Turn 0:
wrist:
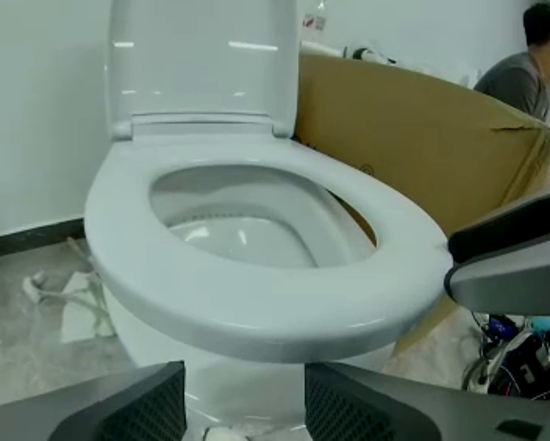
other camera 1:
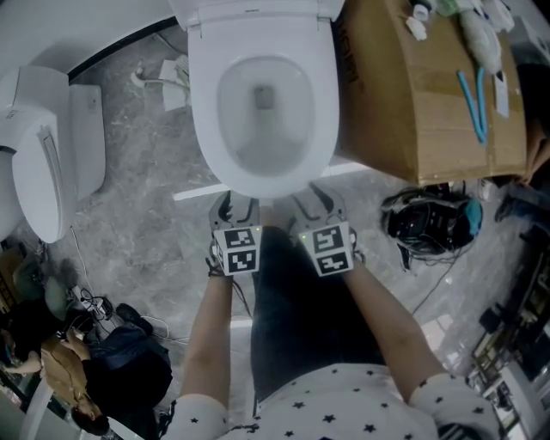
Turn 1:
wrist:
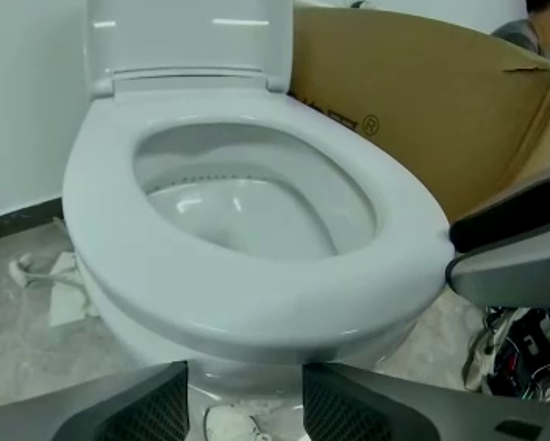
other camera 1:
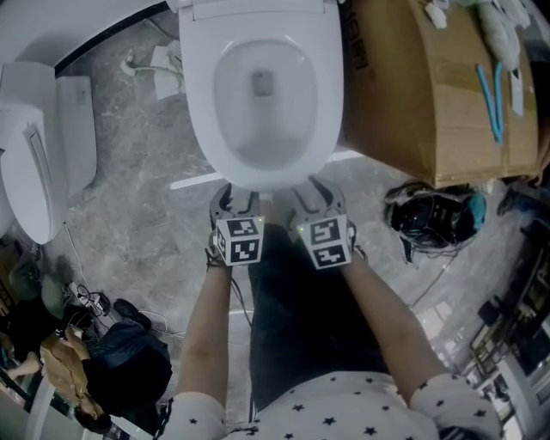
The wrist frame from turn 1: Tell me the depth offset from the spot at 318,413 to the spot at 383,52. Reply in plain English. Roughly 25 centimetres farther from the camera.
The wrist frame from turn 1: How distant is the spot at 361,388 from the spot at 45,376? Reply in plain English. Around 65 centimetres.
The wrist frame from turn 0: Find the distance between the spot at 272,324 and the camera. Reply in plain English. Roughly 9 centimetres.
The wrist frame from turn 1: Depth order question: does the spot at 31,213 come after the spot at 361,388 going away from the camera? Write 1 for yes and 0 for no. 1
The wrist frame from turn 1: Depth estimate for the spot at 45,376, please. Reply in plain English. It's 31 centimetres away.
